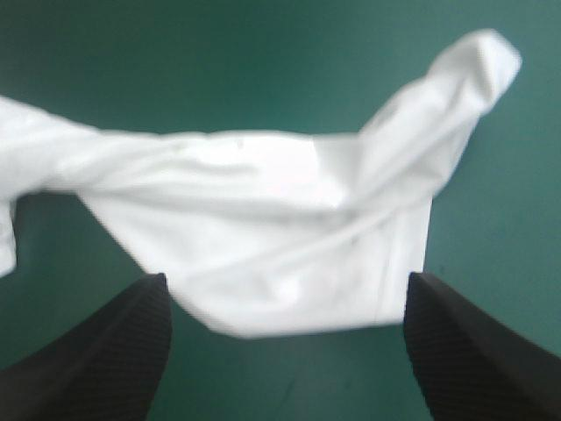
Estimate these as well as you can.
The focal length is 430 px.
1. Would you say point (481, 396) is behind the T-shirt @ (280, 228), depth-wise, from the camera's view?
No
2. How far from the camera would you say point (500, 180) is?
~0.288 meters
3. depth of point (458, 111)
~0.286 meters
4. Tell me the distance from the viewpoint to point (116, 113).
~0.370 meters
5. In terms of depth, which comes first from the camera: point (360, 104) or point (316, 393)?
Point (316, 393)
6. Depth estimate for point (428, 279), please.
~0.112 meters
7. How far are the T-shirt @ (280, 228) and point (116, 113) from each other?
~0.179 meters
